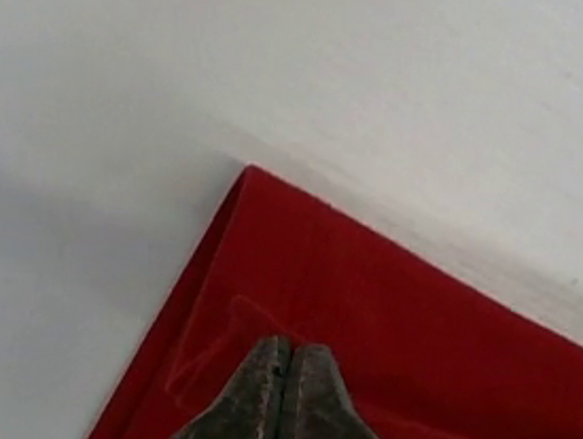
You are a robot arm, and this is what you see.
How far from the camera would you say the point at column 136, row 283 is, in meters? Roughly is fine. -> The depth is 0.23m.
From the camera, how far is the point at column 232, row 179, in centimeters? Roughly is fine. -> 23cm from the camera.
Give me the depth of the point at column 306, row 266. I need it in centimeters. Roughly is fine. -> About 23cm from the camera.
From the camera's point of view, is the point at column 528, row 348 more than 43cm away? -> No
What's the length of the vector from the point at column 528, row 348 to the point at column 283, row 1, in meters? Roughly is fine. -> ~0.12m
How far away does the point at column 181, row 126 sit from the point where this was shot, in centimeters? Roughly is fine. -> It's 23cm away.
